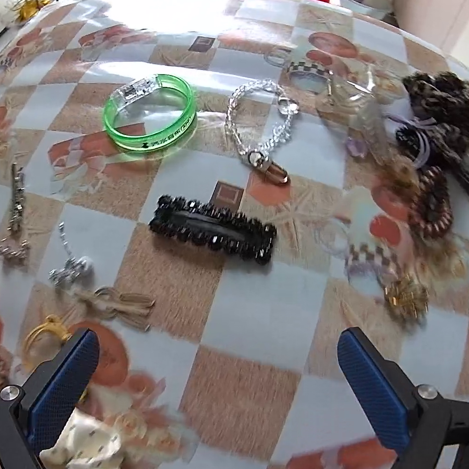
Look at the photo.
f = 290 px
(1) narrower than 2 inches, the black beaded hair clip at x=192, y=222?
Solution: Yep
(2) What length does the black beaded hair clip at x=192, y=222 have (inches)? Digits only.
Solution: 3.1
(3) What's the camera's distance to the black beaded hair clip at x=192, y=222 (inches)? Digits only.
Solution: 7.3
